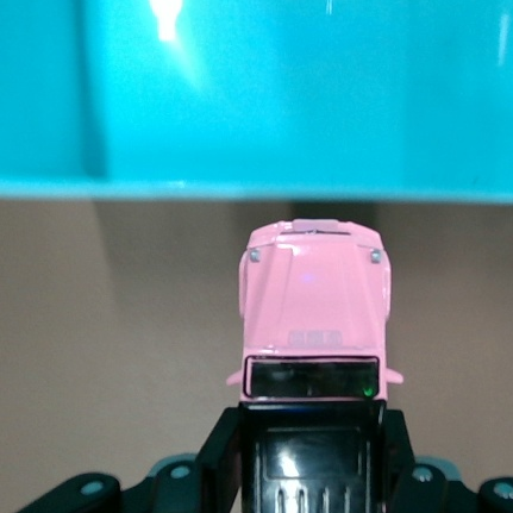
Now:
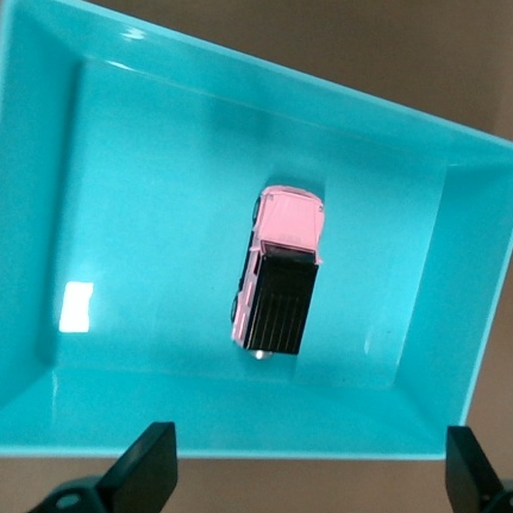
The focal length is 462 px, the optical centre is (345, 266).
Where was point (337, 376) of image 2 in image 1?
[463, 180]
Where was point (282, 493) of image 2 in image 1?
[421, 353]
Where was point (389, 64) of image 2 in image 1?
out of view
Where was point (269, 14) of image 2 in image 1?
out of view
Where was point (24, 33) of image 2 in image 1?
out of view
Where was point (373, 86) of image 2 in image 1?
out of view
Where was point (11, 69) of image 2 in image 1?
out of view
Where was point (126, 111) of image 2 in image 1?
out of view
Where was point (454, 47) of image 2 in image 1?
out of view
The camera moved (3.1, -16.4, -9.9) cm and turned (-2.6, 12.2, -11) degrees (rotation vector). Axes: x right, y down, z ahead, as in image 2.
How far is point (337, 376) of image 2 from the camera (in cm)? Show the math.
Same point in image 1: (463, 180)
Lens distortion: small
With the camera's turn undone = (463, 180) rotated by (2.6, -12.2, 11) degrees = (379, 176)
Disparity in y = 176 − 376 = -200 px
Pixels from centre = 176 − 266 = -90 px
Depth = (focal length × move down − pixels from centre × move ahead) / disparity = (462 × (-16.4) − (-90) × (-9.9)) / (-200) = (-7576.8 − 891) / (-200) = -8467.8 / (-200) = 42.3 cm
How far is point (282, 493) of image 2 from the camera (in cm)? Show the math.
Same point in image 1: (421, 353)
Lens distortion: small
With the camera's turn undone = (421, 353) rotated by (2.6, -12.2, 11) degrees = (307, 334)
Disparity in y = 334 − 493 = -159 px
Pixels from centre = 334 − 266 = 68 px
Depth = (focal length × move down − pixels from centre × move ahead) / disparity = (462 × (-16.4) − 68 × (-9.9)) / (-159) = (-7576.8 − (-673.2)) / (-159) = -6903.6 / (-159) = 43.4 cm
